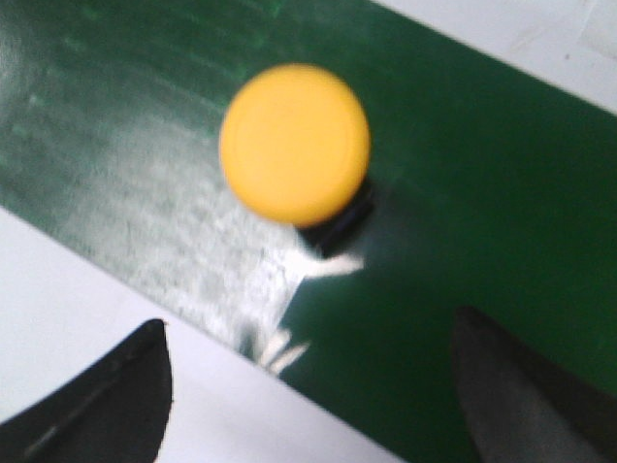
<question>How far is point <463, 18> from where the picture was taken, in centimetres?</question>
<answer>25.2 centimetres.</answer>
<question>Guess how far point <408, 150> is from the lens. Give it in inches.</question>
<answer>7.3 inches.</answer>
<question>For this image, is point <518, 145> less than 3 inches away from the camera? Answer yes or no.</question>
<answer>No.</answer>
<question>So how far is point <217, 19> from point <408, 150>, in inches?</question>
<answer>3.8 inches.</answer>
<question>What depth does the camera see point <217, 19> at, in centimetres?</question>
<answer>20.0 centimetres.</answer>
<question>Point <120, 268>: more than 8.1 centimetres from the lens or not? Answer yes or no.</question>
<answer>Yes.</answer>
